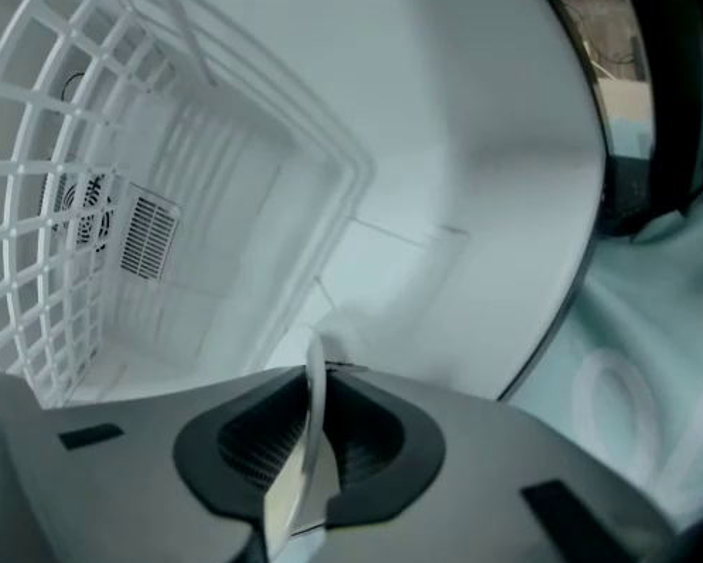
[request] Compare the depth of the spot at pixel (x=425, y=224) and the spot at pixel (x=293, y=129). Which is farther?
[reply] the spot at pixel (x=293, y=129)
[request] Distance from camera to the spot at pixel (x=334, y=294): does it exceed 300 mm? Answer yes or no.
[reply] no
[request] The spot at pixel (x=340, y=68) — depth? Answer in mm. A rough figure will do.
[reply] around 67 mm
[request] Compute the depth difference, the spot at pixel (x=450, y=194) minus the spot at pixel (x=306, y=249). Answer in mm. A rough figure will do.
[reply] around -116 mm
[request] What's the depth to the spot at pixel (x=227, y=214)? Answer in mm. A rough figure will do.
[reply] around 178 mm
